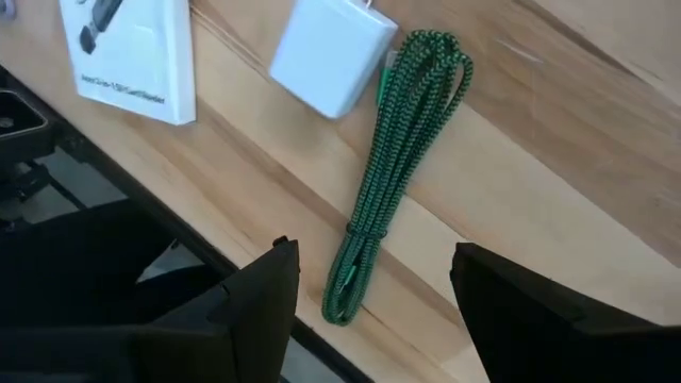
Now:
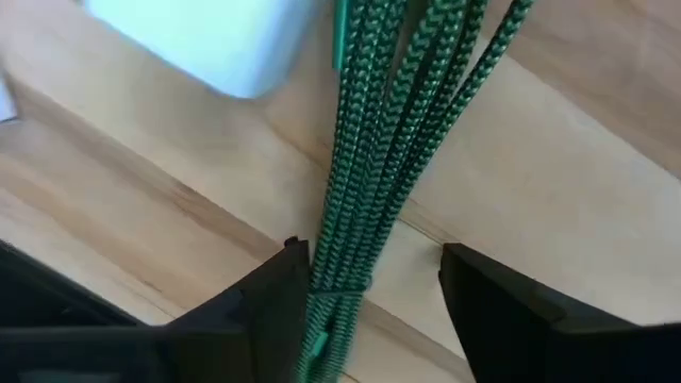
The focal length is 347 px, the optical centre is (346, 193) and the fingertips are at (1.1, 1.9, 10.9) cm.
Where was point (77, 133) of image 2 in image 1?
[229, 131]
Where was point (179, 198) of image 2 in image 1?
[277, 174]
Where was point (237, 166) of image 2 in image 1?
[317, 157]
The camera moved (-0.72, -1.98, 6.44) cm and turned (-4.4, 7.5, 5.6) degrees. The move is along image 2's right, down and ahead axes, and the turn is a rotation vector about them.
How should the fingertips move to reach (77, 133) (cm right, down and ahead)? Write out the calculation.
In image 1: (229, 131)
Lens distortion: small
Corrected for the turn = (229, 131) rotated by (4.4, -7.5, -5.6) degrees = (166, 114)
Disparity in x = 166 - 77 = 89 px
Pixels from centre = 166 - 346 = -180 px
Depth = (focal length * move right - pixels from centre * move ahead) / disparity = (347 * (-0.72) - (-180) * 6.44) / 89 = (-249.84 - (-1159.2)) / 89 = 909.36 / 89 = 10.2 cm
Right of the camera = (x - centre x) * depth / focal length = (77 - 346) * 10.2 / 347 = -7.9 cm
Down from the camera = (y - centre y) * depth / focal length = (133 - 193) * 10.2 / 347 = -1.8 cm
Offset = (right, down, depth) - fingertips = (-7.9, -1.8, 10.2) - (1.1, 1.9, 10.9) = (-9.0, -3.7, -0.7) cm
Between the fingers? no
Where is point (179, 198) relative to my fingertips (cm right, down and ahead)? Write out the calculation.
In image 1: (277, 174)
Lens distortion: small
Corrected for the turn = (277, 174) rotated by (4.4, -7.5, -5.6) degrees = (225, 155)
Disparity in x = 225 - 179 = 46 px
Pixels from centre = 225 - 346 = -121 px
Depth = (focal length * move right - pixels from centre * move ahead) / disparity = (347 * (-0.72) - (-121) * 6.44) / 46 = (-249.84 - (-779.24)) / 46 = 529.4 / 46 = 11.5 cm
Right of the camera = (x - centre x) * depth / focal length = (179 - 346) * 11.5 / 347 = -5.5 cm
Down from the camera = (y - centre y) * depth / focal length = (198 - 193) * 11.5 / 347 = 0.2 cm
Offset = (right, down, depth) - fingertips = (-5.5, 0.2, 11.5) - (1.1, 1.9, 10.9) = (-6.6, -1.7, 0.6) cm
Between the fingers? no
